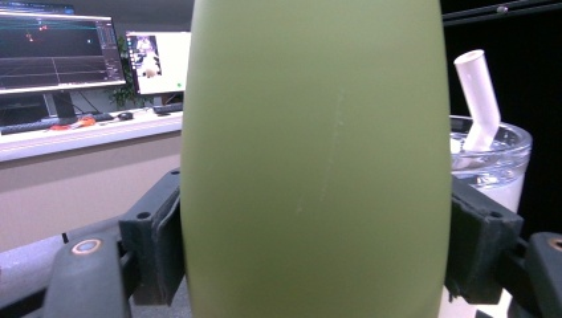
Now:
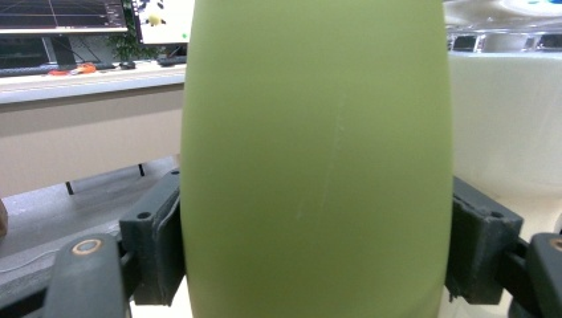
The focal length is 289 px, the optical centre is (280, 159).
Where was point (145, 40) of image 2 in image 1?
[142, 91]
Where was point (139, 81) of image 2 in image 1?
[137, 131]
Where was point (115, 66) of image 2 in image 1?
[114, 117]
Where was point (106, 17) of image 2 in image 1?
[106, 73]
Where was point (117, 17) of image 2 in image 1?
[116, 72]
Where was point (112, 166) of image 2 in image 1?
[109, 214]
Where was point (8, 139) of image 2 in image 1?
[8, 194]
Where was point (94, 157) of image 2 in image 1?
[92, 206]
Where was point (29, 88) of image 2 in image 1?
[31, 144]
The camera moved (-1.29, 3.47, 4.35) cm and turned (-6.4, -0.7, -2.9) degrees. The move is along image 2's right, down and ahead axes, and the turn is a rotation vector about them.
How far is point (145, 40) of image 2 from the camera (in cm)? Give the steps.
In image 1: (142, 91)
Lens distortion: small
Without the rotation = (142, 91) rotated by (6.4, 0.7, 2.9) degrees = (146, 49)
Shift in y = 49 − 40 = 9 px, too small to triangulate
Depth by eye ≈ 154.8 cm
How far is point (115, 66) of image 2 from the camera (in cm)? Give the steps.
In image 1: (114, 117)
Lens distortion: small
Without the rotation = (114, 117) rotated by (6.4, 0.7, 2.9) degrees = (118, 75)
Shift in y = 75 − 66 = 9 px, too small to triangulate
Depth by eye ≈ 137.5 cm
